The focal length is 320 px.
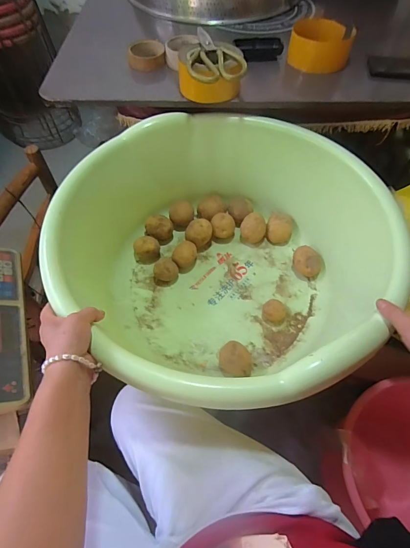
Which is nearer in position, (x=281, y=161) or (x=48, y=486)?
(x=48, y=486)

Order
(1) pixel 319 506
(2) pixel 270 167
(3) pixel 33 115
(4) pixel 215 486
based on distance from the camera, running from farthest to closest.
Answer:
(3) pixel 33 115
(2) pixel 270 167
(4) pixel 215 486
(1) pixel 319 506

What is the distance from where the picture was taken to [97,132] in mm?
1577

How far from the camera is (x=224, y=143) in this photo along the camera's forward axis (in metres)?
0.724

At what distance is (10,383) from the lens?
56.8 cm

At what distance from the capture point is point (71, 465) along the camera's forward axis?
307 mm

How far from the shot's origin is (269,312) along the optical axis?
2.088ft

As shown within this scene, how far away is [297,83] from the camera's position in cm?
79.1

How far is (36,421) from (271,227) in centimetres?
59.6

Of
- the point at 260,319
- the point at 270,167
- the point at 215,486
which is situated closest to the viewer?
the point at 215,486

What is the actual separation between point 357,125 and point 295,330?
0.512 meters

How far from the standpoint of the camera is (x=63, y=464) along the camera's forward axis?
303mm

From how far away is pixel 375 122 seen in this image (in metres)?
0.753

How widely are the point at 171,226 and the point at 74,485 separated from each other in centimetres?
53.4

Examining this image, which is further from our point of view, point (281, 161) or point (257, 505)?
point (281, 161)

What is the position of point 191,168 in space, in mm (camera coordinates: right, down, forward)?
(-34, -254, 777)

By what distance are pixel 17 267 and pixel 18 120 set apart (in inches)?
43.46

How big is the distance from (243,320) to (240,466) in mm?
291

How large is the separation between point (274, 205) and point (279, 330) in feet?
1.033

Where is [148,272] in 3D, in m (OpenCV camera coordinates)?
(-0.126, -0.003, 0.718)

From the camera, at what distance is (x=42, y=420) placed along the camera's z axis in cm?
31.6

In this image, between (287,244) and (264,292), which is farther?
(287,244)

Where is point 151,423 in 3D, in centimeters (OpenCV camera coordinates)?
(-7.7, 21.5, 46.5)
